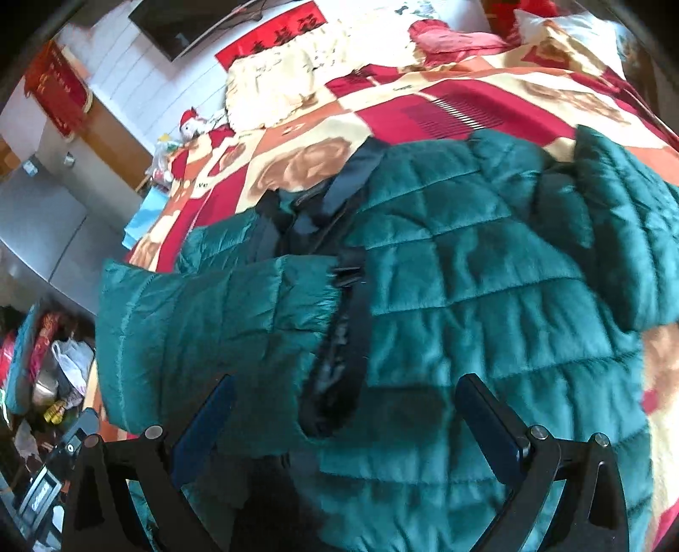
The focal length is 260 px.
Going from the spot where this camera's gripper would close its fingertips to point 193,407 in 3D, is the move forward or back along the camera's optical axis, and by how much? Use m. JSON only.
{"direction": "back", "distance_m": 0.052}

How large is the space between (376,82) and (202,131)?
69.6 cm

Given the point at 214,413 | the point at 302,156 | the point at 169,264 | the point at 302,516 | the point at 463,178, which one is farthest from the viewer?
the point at 169,264

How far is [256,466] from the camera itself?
133 mm

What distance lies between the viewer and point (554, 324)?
103mm

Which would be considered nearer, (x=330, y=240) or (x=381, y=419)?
(x=381, y=419)

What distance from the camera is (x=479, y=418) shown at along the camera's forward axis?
82 mm

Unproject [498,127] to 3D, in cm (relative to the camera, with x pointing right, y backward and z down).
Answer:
(19.5, -23.0, -21.8)

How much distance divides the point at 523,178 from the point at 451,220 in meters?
0.071

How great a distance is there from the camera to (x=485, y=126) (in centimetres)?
24.2

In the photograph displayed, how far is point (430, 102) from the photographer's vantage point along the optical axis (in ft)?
1.076

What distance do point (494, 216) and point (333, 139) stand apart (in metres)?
0.338

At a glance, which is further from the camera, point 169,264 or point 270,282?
point 169,264

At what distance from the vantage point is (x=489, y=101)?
251 millimetres

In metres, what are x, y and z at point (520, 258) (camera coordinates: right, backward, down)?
(0.105, -0.127, -0.025)

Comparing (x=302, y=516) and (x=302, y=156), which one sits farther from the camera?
(x=302, y=156)

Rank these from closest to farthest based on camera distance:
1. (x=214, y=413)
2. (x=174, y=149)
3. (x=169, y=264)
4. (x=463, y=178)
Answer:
(x=214, y=413) → (x=463, y=178) → (x=169, y=264) → (x=174, y=149)

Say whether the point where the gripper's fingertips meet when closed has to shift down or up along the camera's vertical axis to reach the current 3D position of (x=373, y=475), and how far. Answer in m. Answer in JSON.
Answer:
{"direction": "down", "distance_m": 0.050}

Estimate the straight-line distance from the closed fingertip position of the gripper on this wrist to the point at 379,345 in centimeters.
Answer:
3.0

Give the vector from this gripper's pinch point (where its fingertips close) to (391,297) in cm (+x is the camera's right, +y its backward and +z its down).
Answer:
(3.0, -3.4, -3.9)

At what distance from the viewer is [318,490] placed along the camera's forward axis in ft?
0.377

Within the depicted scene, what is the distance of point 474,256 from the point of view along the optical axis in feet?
0.481

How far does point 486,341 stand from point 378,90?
2.599 feet

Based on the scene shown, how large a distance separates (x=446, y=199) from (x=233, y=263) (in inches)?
8.18

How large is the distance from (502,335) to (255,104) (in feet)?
3.269

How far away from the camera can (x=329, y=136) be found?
39.1 centimetres

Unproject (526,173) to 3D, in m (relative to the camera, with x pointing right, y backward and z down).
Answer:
(0.138, -0.142, -0.096)
